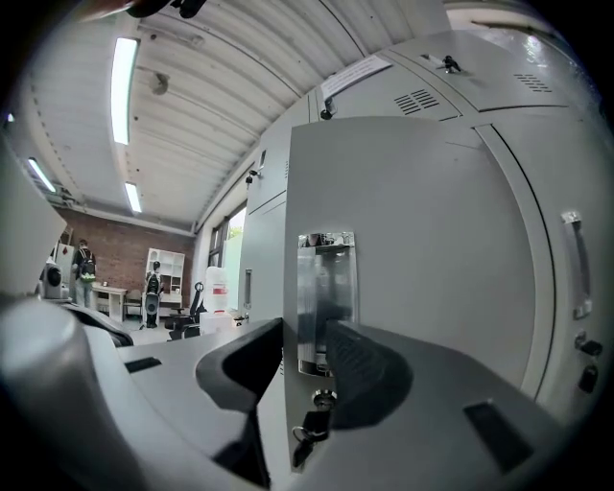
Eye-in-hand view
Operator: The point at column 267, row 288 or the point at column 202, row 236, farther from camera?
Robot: The point at column 202, row 236
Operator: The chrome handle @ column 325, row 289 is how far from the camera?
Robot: Around 0.10 m
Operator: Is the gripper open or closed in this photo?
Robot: The gripper is partly open.
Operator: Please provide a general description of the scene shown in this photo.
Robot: The photo shows a wide-angle view of a room with grey metal cabinets, one of which has a door standing in front of the camera with a shiny recessed handle between the dark gripper fingers. In the background, people stand near a brick wall, a table and a white shelving unit. Bright strip lights are mounted on the pale ribbed ceiling.
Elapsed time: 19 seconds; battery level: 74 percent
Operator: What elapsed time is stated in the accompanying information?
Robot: The stated elapsed time is 19 seconds.
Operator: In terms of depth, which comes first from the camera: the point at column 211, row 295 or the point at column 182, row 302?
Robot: The point at column 211, row 295
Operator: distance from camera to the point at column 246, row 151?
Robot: Around 1.67 m
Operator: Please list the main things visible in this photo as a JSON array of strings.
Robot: ["grey metal cabinets", "shiny metal handles", "keys", "gripper fingers", "strip lights", "brick wall", "white shelving unit", "table", "people", "window"]
